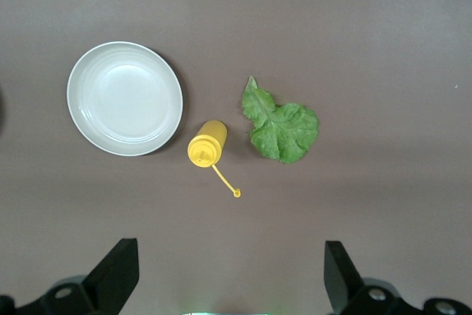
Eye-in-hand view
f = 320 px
Which direction, right or left, do you sweep the yellow squeeze bottle seen at [205, 149] to get it closer to the gripper, as the camera sees it?
right
Which way do you tap the yellow squeeze bottle seen at [205, 149], right or left in this view, to open the gap between it and the lettuce?
left
